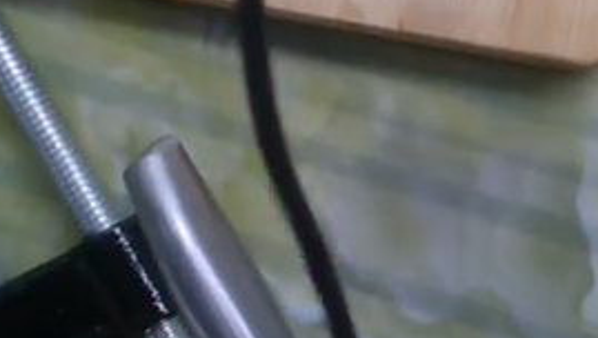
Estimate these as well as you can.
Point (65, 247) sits 14.5 in from the camera.
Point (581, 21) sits 13.5 in from the camera.
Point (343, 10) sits 13.7 in from the camera.
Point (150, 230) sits 11.1 in from the camera.
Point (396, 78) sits 14.3 in from the camera.
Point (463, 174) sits 14.2 in from the camera.
